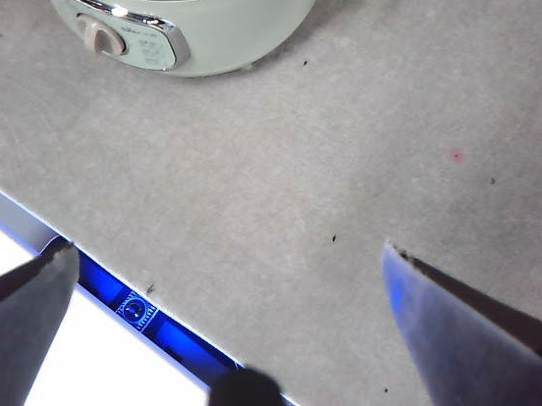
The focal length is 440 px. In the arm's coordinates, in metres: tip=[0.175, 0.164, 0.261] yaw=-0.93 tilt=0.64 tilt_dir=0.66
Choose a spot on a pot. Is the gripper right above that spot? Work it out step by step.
Pot: pixel (143, 14)
Going straight down, the gripper lands at: (240, 278)
Gap right in the picture ≈ -0.066 m
Gap up in the picture ≈ 0.172 m
Picture right, in the arm's axes = (cos(yaw), sin(yaw)) = (cos(-0.93), sin(-0.93)) = (0.598, -0.802)
Picture up, in the arm's axes = (-sin(yaw), cos(yaw)) = (0.802, 0.598)
Move = gap right × picture right + gap up × picture up = -0.066 × (0.598, -0.802) + 0.172 × (0.802, 0.598) = (0.098, 0.156) m
Target = tip + move = (0.175, 0.164) + (0.098, 0.156) = (0.273, 0.320) m
Distance to move = √(0.098² + 0.156²) = 0.184 m
Lined up (within 0.02 m)? 0.184 ≥ 0.02, so no
